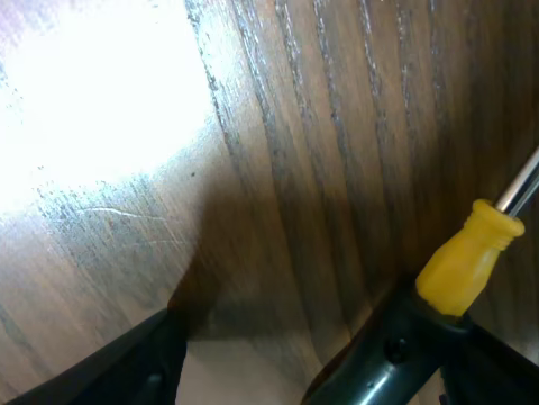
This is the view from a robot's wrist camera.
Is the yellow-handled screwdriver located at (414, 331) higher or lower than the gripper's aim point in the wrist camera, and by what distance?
up: 1.3cm
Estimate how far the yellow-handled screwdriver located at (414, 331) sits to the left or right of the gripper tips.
right: 2.3cm
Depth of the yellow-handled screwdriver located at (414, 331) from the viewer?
7.8cm
